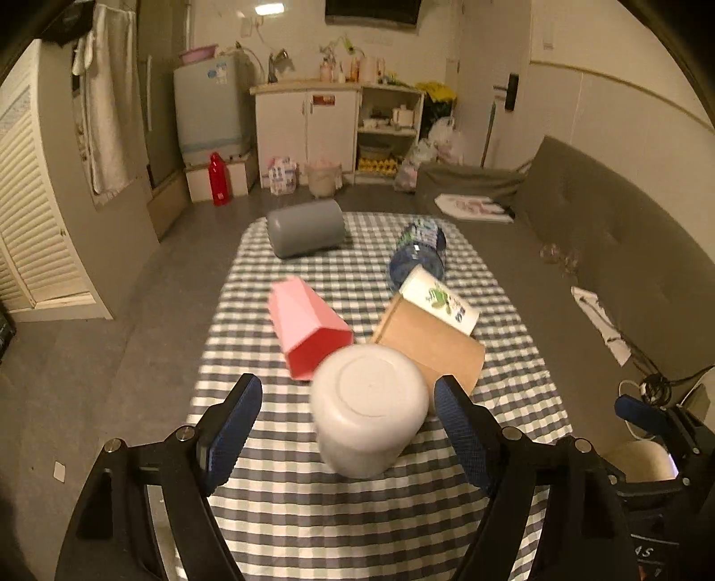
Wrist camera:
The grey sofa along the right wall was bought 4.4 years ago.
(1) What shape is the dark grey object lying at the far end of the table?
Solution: It is shaped like a cylinder.
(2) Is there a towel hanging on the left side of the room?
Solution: Yes, a light-coloured towel is hanging on the left.
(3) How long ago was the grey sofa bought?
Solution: 4.4 years ago
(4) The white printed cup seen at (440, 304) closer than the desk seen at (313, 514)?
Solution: No.
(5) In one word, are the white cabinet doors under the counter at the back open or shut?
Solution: Shut
